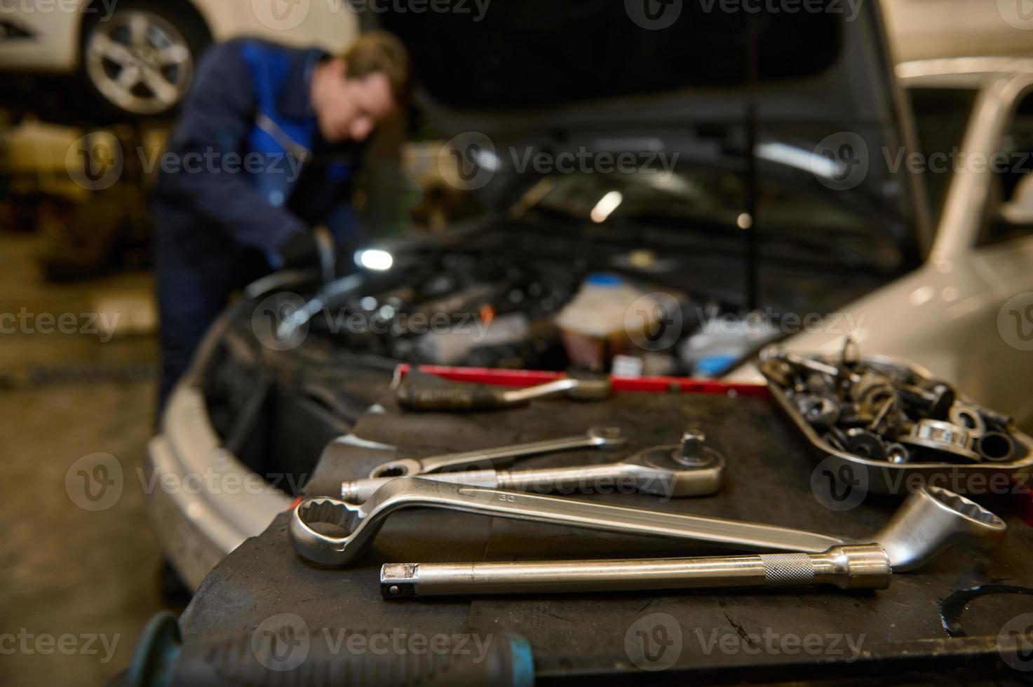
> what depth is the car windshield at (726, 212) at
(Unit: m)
Around 1.657 m
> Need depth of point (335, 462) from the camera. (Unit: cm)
Around 77.0 cm
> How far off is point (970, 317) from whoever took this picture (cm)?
Around 124.1 cm
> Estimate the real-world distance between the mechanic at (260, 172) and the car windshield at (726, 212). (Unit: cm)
Around 108.4 cm
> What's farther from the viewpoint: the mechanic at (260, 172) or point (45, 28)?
Point (45, 28)
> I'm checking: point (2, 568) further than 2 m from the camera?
No
